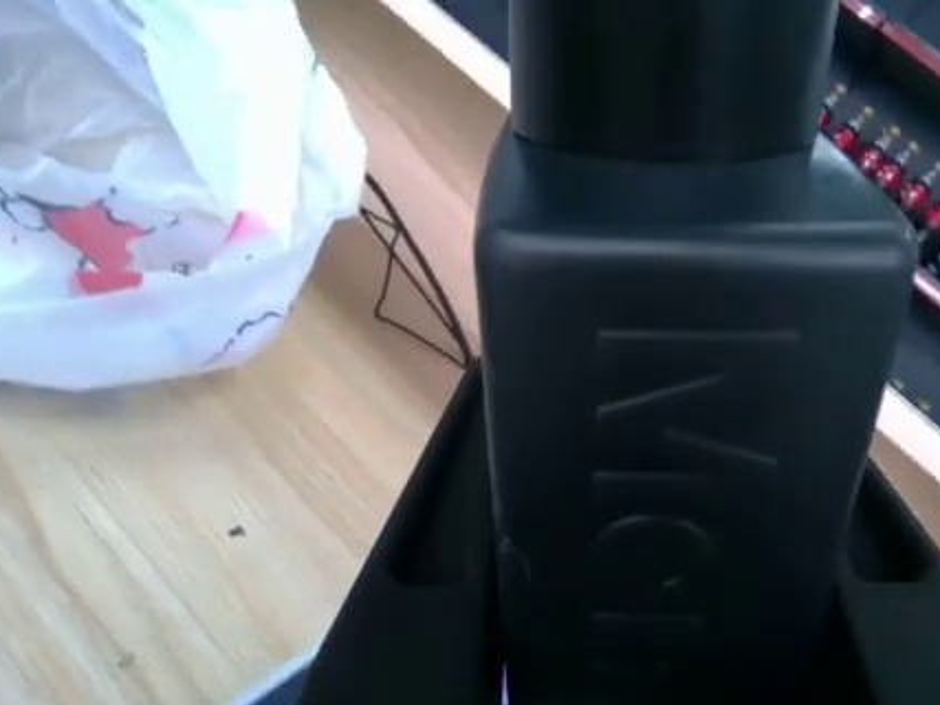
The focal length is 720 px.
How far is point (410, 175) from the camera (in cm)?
57.0
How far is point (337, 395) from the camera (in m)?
0.38
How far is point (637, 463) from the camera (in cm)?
6.4
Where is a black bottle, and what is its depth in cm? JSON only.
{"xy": [694, 243], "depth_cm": 5.4}
